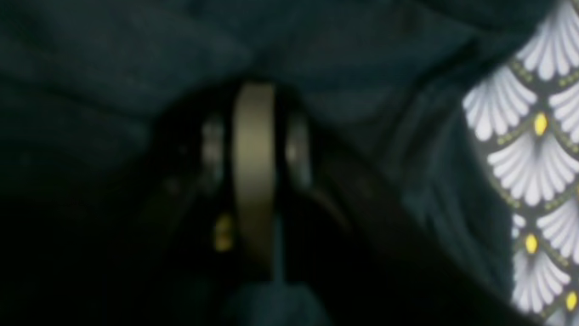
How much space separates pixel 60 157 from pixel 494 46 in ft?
0.345

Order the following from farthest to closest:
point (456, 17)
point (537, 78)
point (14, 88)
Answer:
point (537, 78) → point (456, 17) → point (14, 88)

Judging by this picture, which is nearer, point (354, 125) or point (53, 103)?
point (53, 103)

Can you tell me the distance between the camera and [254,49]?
10.5 centimetres

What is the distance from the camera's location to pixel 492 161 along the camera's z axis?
14.7cm

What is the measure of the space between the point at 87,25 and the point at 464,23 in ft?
0.284

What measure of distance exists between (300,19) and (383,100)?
0.097ft

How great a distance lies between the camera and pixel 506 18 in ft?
0.379

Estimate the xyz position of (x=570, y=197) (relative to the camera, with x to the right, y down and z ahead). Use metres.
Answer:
(0.092, 0.011, 0.157)

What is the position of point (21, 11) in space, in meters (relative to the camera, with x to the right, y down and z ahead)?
(-0.051, -0.029, 0.086)

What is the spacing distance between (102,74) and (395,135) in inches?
2.80

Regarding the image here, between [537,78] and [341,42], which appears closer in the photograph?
[341,42]

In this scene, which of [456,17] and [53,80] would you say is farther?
[456,17]

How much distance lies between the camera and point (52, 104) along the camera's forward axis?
0.300 ft

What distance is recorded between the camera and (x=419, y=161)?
0.121 metres

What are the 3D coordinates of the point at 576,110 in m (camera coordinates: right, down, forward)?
(0.090, -0.017, 0.149)

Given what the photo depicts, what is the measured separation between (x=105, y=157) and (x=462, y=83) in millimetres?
90

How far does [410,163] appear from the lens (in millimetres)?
120

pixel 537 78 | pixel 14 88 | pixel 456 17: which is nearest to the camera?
pixel 14 88

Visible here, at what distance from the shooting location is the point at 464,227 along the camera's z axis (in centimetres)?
14.2

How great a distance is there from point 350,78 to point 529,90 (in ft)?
0.218

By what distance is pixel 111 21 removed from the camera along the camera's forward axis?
91mm

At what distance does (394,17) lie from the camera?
0.111m
